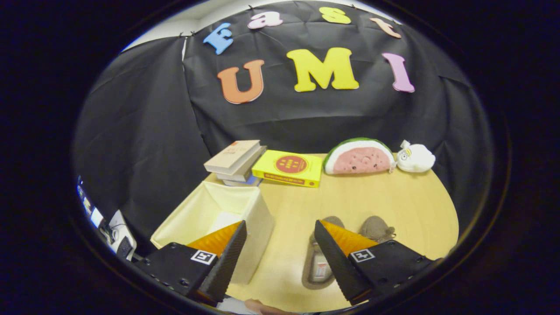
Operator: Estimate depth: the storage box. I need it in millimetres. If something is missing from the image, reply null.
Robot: around 346 mm
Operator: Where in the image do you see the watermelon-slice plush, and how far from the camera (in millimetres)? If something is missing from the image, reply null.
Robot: 358,158, 488 mm
